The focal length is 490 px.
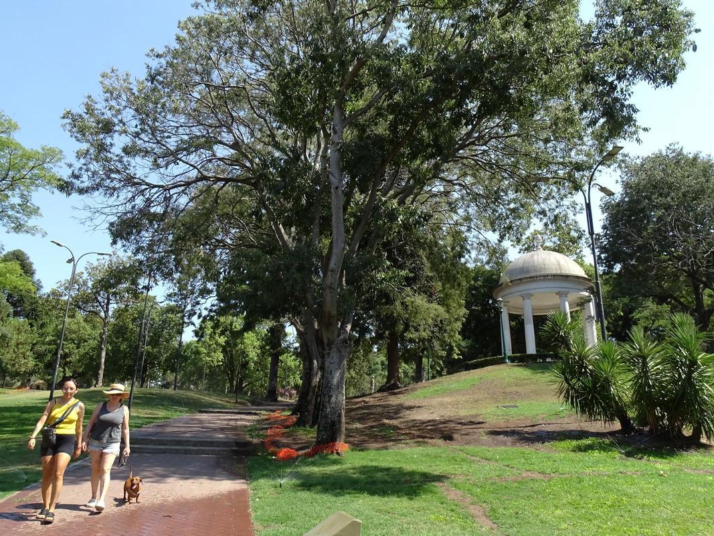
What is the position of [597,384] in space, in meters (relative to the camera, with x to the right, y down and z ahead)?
(6.39, 3.11, 13.07)

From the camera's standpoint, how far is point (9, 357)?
4764 cm

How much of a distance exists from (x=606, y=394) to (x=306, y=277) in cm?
846

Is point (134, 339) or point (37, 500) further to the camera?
point (134, 339)

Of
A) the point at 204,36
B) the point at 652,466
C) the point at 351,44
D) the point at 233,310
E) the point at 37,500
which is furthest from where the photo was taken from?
the point at 233,310

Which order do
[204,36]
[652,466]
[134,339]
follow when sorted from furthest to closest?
[134,339], [204,36], [652,466]

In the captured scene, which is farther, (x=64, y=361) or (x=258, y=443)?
(x=64, y=361)

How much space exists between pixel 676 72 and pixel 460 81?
4.54 meters

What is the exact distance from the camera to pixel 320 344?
59.5ft

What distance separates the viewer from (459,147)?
13.6 meters

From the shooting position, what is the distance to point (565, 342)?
14.6m

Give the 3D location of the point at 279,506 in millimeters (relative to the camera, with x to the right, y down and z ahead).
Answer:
(-1120, 3436, 7038)

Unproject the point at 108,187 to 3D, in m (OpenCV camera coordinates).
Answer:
(-7.95, -2.55, 15.56)

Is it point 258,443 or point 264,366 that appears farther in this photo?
point 264,366

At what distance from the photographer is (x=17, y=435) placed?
48.4ft

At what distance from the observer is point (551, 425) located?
14631 millimetres

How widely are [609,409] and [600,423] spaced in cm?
218

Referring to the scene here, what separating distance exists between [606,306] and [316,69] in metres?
35.7

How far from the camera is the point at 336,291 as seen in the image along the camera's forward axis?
491 inches

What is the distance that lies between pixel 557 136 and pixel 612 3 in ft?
12.6

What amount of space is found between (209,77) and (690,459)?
15.9 meters

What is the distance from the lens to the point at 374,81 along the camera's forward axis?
1232 centimetres

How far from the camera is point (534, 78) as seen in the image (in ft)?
35.3
